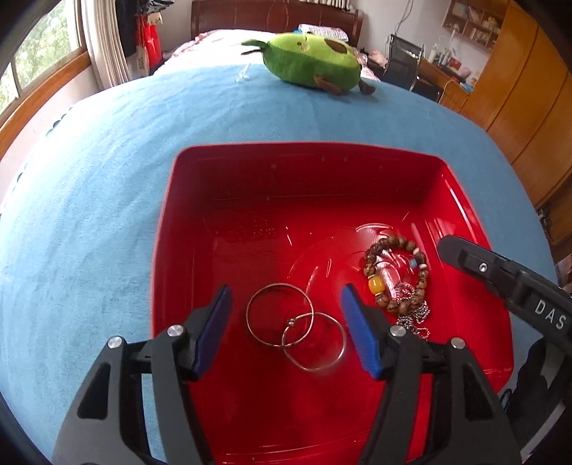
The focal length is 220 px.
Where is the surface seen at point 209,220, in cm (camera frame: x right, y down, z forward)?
(-6.8, -1.3, 18.6)

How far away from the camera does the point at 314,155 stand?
165 mm

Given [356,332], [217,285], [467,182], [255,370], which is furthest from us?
[467,182]

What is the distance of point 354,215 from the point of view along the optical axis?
0.21m

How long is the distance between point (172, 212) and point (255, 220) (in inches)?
3.16

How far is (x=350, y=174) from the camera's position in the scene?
0.19 metres

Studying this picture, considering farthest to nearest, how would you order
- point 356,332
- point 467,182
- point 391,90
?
point 391,90
point 467,182
point 356,332

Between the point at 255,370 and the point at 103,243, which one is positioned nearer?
the point at 255,370

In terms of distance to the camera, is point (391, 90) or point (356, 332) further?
point (391, 90)

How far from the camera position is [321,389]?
0.431 ft

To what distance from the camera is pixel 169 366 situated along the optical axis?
0.177ft

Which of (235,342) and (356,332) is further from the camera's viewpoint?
(235,342)

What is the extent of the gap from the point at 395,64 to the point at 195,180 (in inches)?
92.52

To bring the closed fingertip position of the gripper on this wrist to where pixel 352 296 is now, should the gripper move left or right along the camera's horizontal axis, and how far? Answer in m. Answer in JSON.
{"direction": "right", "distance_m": 0.032}

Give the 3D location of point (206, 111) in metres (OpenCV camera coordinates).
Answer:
(-0.116, -0.180, 0.268)

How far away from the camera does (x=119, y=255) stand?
15.8 centimetres

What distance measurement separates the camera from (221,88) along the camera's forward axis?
30.9 centimetres

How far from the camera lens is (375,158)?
17.3 cm

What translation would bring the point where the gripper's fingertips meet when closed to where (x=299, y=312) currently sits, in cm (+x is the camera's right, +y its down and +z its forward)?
(1.0, 2.3, 2.8)

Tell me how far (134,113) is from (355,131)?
363mm

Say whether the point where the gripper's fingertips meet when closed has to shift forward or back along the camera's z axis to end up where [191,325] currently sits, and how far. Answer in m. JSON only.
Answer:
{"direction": "back", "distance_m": 0.053}

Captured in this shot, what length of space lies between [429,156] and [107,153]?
398mm

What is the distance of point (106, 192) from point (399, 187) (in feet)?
1.07

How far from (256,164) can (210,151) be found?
0.04 meters

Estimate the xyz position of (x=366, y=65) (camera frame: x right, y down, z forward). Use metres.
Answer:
(0.782, -1.653, 1.563)

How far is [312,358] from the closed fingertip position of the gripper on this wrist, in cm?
6.0

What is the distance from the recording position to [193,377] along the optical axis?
59 millimetres
